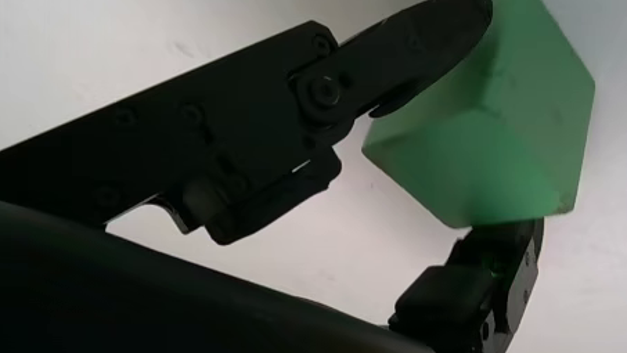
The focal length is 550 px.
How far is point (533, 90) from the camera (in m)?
0.15
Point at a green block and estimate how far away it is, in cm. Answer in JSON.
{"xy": [485, 147], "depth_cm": 14.5}
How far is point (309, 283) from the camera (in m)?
0.45
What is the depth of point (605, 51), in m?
0.17
